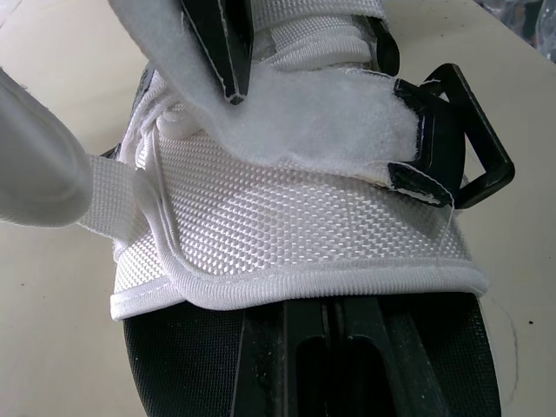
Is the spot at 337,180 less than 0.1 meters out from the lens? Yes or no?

Yes

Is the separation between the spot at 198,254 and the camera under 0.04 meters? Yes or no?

No

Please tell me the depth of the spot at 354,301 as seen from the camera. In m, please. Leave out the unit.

0.063

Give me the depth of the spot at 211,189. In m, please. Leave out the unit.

0.081

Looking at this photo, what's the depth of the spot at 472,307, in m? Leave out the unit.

0.077

